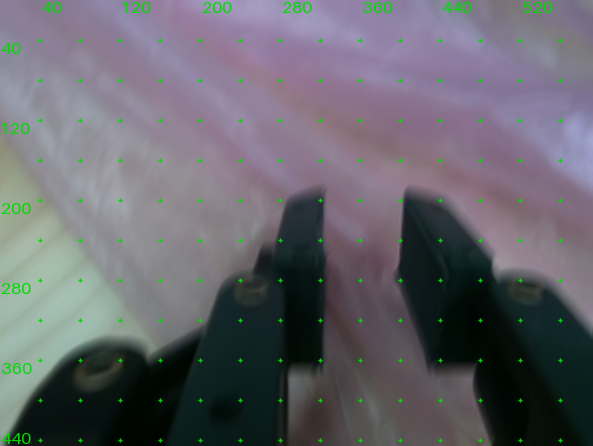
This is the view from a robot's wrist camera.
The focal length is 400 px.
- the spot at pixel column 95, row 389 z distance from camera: 0.055 m
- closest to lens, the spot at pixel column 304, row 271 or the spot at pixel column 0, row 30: the spot at pixel column 304, row 271
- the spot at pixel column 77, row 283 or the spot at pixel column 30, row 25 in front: the spot at pixel column 77, row 283
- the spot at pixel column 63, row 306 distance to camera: 0.129 m
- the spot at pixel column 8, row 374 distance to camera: 0.120 m
